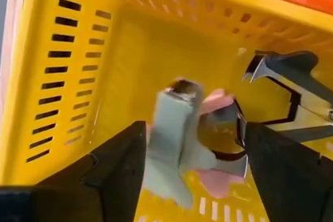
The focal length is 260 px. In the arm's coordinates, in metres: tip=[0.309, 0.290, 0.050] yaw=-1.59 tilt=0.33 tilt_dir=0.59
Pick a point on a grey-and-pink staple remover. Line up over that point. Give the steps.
Grey-and-pink staple remover: pixel (188, 143)
Where the gripper would land: (205, 130)
Error right in the picture ~ -0.006 m
Error up in the picture ~ -0.004 m
Picture right, in the arm's axes = (cos(yaw), sin(yaw)) = (cos(-1.59), sin(-1.59)) = (-0.019, -1.000)
Picture up, in the arm's axes = (-sin(yaw), cos(yaw)) = (1.000, -0.019)
Move = error right * picture right + error up * picture up = -0.006 * (-0.019, -1.000) + (-0.004) * (1.000, -0.019) = (-0.004, 0.006) m
Goal = tip + move = (0.309, 0.290) + (-0.004, 0.006) = (0.305, 0.296) m
Length of the move = sqrt((-0.004)**2 + 0.006**2) = 0.007 m
Lined up already (within 0.02 m)? 0.007 < 0.02, so yes
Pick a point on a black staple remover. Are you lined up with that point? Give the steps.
Black staple remover: pixel (297, 94)
Where the gripper would land: (205, 130)
Error right in the picture ~ 0.044 m
Error up in the picture ~ 0.017 m
Picture right, in the arm's axes = (cos(yaw), sin(yaw)) = (cos(-1.59), sin(-1.59)) = (-0.019, -1.000)
Picture up, in the arm's axes = (-sin(yaw), cos(yaw)) = (1.000, -0.019)
Move = error right * picture right + error up * picture up = 0.044 * (-0.019, -1.000) + 0.017 * (1.000, -0.019) = (0.016, -0.044) m
Goal = tip + move = (0.309, 0.290) + (0.016, -0.044) = (0.325, 0.246) m
Length of the move = sqrt(0.016**2 + (-0.044)**2) = 0.047 m
Lined up (within 0.02 m)? 0.047 >= 0.02, so no
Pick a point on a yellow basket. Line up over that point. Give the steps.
Yellow basket: pixel (78, 66)
Where the gripper would land: (205, 130)
Error right in the picture ~ -0.056 m
Error up in the picture ~ 0.030 m
Picture right, in the arm's axes = (cos(yaw), sin(yaw)) = (cos(-1.59), sin(-1.59)) = (-0.019, -1.000)
Picture up, in the arm's axes = (-sin(yaw), cos(yaw)) = (1.000, -0.019)
Move = error right * picture right + error up * picture up = -0.056 * (-0.019, -1.000) + 0.030 * (1.000, -0.019) = (0.031, 0.055) m
Goal = tip + move = (0.309, 0.290) + (0.031, 0.055) = (0.340, 0.345) m
Length of the move = sqrt(0.031**2 + 0.055**2) = 0.063 m
Lined up already (within 0.02 m)? 0.063 >= 0.02, so no
